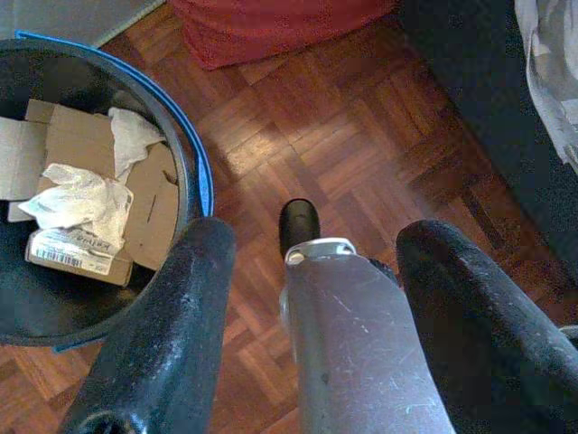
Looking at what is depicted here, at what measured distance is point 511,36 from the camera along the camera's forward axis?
436 mm

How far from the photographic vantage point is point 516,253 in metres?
0.652

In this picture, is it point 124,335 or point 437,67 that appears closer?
point 124,335

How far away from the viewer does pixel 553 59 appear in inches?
15.69

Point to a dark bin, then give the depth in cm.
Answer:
(185,173), 34.7 cm

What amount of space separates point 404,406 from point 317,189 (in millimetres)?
537

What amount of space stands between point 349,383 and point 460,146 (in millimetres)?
611

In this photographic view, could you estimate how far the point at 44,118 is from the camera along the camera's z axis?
1.469 ft

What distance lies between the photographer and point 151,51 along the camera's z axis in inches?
24.94

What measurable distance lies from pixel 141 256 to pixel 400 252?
1.496 feet

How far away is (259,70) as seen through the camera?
638 millimetres

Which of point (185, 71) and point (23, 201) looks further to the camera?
point (185, 71)

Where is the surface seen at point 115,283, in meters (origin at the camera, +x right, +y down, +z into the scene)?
(-0.238, 0.088, 0.495)

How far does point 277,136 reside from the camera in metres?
0.642

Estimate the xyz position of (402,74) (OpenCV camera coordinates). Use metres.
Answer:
(0.195, -0.252, 0.640)

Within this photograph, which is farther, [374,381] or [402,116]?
[402,116]

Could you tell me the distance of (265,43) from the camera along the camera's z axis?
572mm

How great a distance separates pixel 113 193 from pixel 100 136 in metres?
0.078
